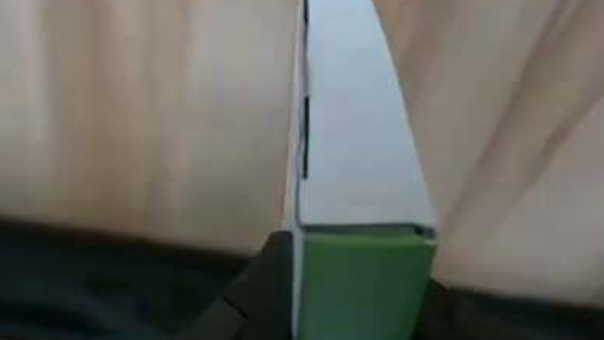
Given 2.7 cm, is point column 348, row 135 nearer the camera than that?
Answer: No.
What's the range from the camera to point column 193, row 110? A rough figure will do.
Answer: 17 cm.
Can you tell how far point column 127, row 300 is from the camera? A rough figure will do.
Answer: 21 cm.
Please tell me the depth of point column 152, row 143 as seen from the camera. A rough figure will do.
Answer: 18 cm.
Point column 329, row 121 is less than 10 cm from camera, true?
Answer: Yes.
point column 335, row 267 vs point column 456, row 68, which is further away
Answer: Point column 456, row 68.
